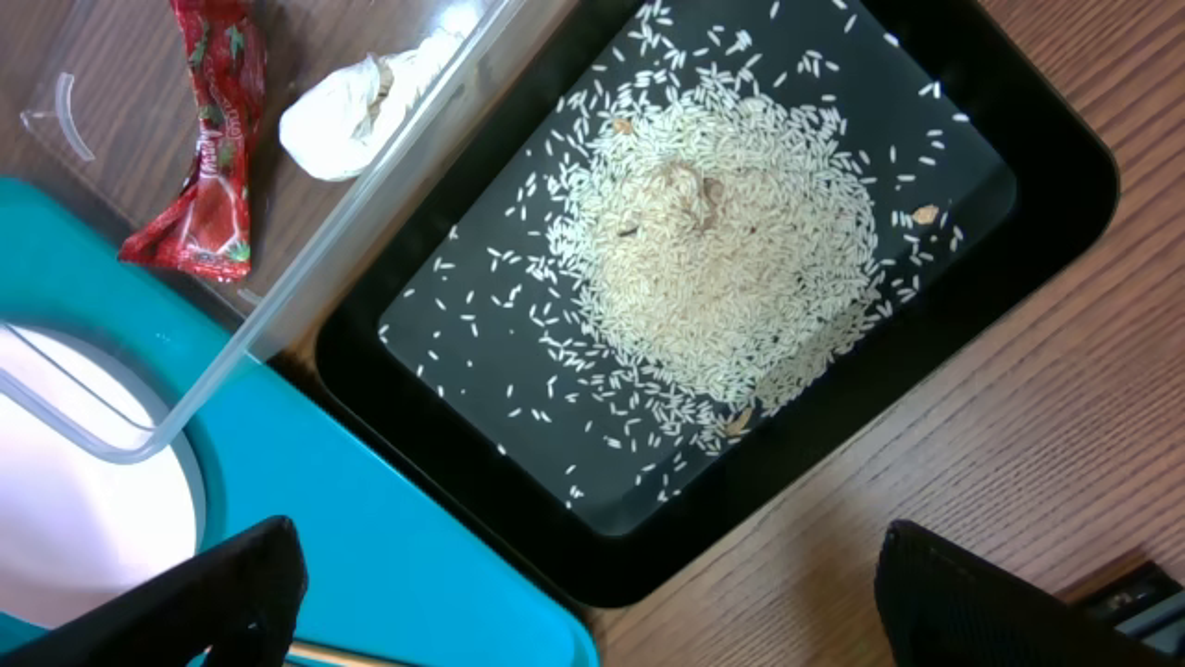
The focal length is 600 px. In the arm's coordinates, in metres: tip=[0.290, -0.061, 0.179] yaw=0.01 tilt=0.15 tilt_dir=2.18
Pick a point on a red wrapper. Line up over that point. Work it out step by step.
Red wrapper: pixel (195, 241)
Where the gripper would land: (624, 288)
Error right in the picture ≈ -0.200 m
Error up in the picture ≈ 0.017 m
Picture right, in the arm's axes = (cos(yaw), sin(yaw)) = (cos(0.01), sin(0.01)) = (1.000, 0.010)
Picture up, in the arm's axes = (-sin(yaw), cos(yaw)) = (-0.010, 1.000)
Move = error right × picture right + error up × picture up = -0.200 × (1.000, 0.010) + 0.017 × (-0.010, 1.000) = (-0.200, 0.015) m
Target = tip + move = (0.290, -0.061) + (-0.200, 0.015) = (0.090, -0.046) m
Distance to move = √((-0.200)² + 0.015²) = 0.201 m
Lined up to begin with (within 0.02 m)? 0.201 ≥ 0.02, so no
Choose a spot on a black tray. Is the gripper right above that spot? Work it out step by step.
Black tray: pixel (1034, 204)
Where the gripper would land: (624, 288)
Error right in the picture ≈ 0.164 m
Error up in the picture ≈ 0.039 m
Picture right, in the arm's axes = (cos(yaw), sin(yaw)) = (cos(0.01), sin(0.01)) = (1.000, 0.010)
Picture up, in the arm's axes = (-sin(yaw), cos(yaw)) = (-0.010, 1.000)
Move = error right × picture right + error up × picture up = 0.164 × (1.000, 0.010) + 0.039 × (-0.010, 1.000) = (0.164, 0.041) m
Target = tip + move = (0.290, -0.061) + (0.164, 0.041) = (0.454, -0.020) m
Distance to move = √(0.164² + 0.041²) = 0.169 m
Lined up (within 0.02 m)? 0.169 ≥ 0.02, so no
